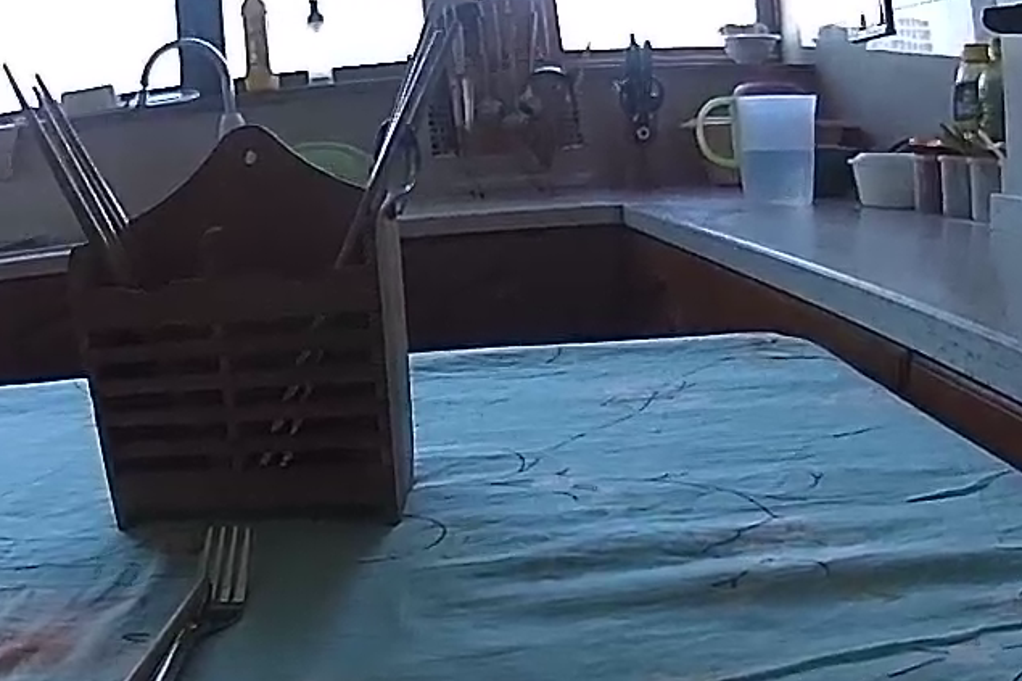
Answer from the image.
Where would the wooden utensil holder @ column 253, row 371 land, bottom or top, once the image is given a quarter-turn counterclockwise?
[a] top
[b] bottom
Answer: [b]
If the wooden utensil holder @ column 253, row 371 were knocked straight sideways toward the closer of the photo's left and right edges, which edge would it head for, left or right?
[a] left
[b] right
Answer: [a]
